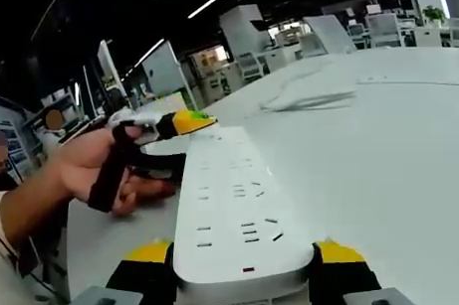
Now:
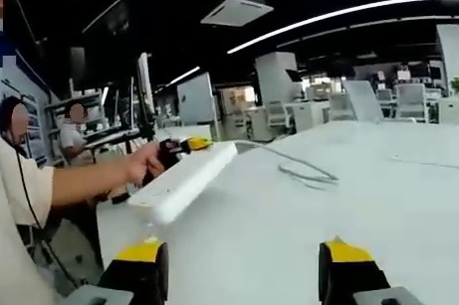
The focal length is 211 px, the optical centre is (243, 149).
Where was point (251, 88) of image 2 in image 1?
[221, 47]
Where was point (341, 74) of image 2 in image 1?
[307, 15]
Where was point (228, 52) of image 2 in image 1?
[189, 16]
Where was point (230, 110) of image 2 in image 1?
[204, 73]
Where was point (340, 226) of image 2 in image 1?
[301, 169]
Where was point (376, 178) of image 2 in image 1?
[349, 105]
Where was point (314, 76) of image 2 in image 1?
[282, 23]
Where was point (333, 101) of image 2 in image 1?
[303, 43]
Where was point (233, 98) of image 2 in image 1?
[205, 61]
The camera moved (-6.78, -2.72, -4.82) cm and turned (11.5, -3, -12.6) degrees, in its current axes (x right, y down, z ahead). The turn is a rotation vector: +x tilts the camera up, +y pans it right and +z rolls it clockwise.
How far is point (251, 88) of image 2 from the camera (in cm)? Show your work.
In image 1: (221, 47)
Lens distortion: too large to triangulate
Depth by eye ≈ 554.8 cm
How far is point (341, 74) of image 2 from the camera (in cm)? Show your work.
In image 1: (307, 15)
Lens distortion: too large to triangulate
Depth by eye ≈ 373.9 cm
